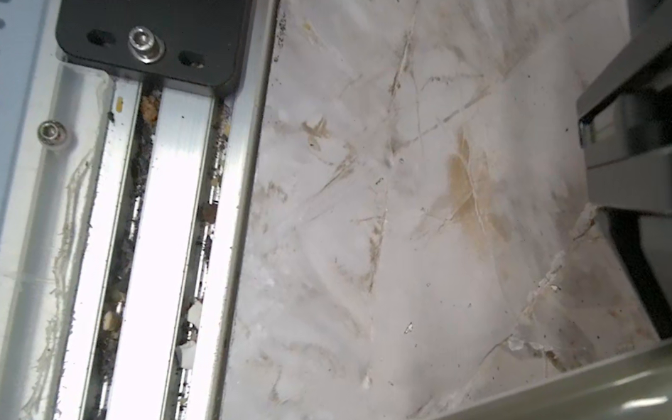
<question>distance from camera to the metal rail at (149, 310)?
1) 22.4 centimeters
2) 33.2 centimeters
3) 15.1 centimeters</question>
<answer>1</answer>
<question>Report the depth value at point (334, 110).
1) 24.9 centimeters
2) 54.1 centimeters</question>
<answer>1</answer>
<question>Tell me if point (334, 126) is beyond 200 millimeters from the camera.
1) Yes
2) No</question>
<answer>1</answer>
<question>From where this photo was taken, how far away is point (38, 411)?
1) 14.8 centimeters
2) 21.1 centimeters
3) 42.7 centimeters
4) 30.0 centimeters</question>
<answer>2</answer>
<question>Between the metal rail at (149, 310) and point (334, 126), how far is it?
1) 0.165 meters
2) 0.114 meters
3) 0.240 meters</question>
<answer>2</answer>
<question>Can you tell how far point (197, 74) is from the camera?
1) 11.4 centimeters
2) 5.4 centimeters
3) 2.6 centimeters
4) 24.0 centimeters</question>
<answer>4</answer>
